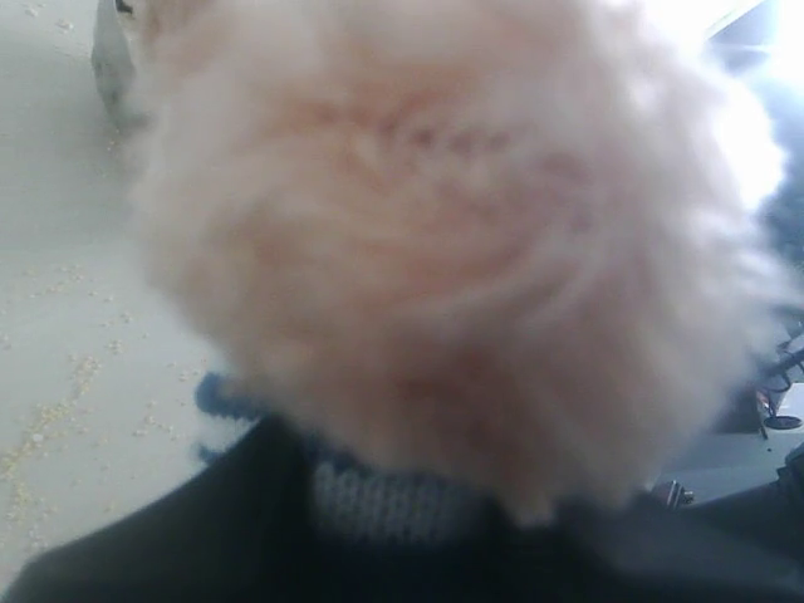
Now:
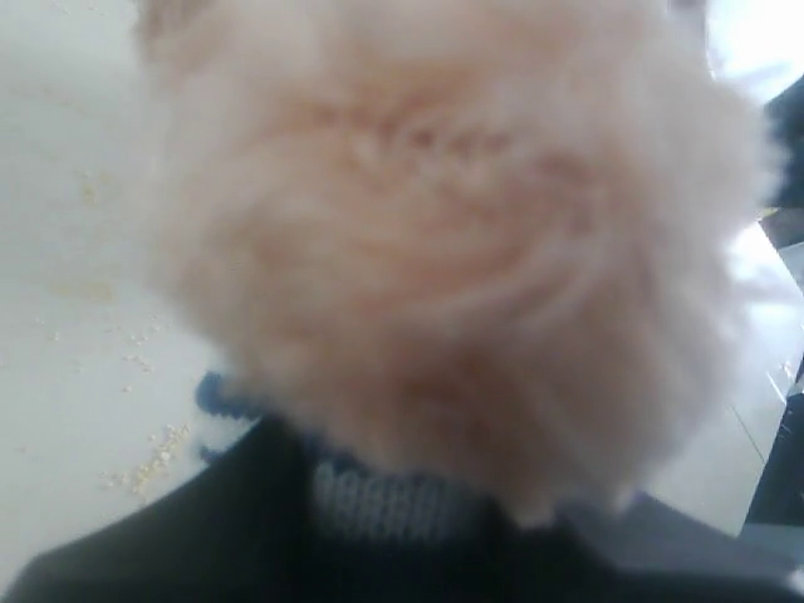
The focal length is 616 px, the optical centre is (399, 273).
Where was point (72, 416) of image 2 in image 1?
out of view
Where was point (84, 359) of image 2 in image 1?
out of view
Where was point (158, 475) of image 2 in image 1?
[31, 459]
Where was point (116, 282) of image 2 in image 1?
out of view
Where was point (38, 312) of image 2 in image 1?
out of view
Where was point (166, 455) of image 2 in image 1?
[38, 437]
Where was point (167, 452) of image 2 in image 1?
[40, 434]
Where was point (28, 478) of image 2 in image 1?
out of view
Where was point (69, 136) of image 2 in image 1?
out of view
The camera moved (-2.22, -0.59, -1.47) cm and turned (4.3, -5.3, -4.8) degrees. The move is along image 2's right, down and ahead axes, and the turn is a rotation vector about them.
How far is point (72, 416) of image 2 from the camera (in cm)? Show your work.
In image 1: out of view, so can't triangulate
Depth ≈ 23.0 cm
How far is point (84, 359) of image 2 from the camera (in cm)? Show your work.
In image 1: out of view, so can't triangulate
Depth ≈ 24.4 cm
